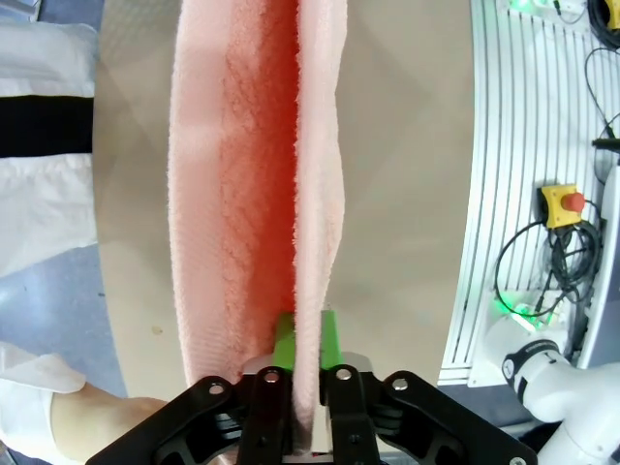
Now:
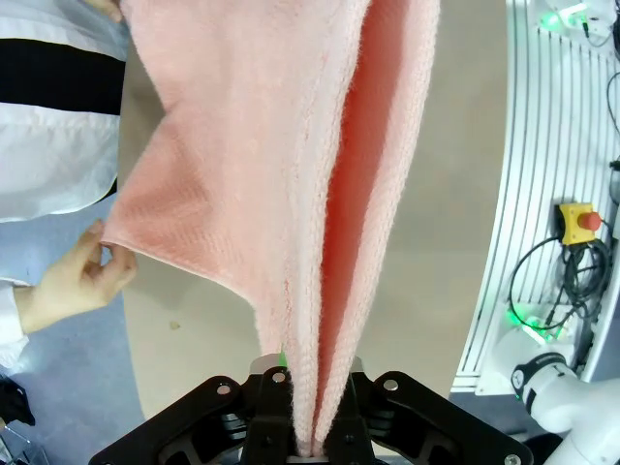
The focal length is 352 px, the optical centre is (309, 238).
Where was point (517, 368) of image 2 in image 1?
[507, 357]
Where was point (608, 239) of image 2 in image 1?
[597, 220]
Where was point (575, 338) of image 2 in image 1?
[569, 324]
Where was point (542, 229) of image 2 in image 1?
[526, 213]
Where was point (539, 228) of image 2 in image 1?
[521, 213]
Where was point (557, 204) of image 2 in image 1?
[539, 188]
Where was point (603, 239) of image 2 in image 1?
[590, 221]
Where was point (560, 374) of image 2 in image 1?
[552, 361]
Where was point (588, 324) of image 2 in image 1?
[581, 308]
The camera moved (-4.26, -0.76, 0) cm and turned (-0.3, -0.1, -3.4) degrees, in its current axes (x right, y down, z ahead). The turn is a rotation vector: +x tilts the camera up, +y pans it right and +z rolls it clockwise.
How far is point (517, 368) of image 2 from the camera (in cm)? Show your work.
Same point in image 1: (507, 357)
Lens distortion: too large to triangulate
Depth ≈ 58.3 cm
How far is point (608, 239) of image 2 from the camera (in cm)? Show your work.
Same point in image 1: (597, 220)
Lens distortion: too large to triangulate
Depth ≈ 61.0 cm
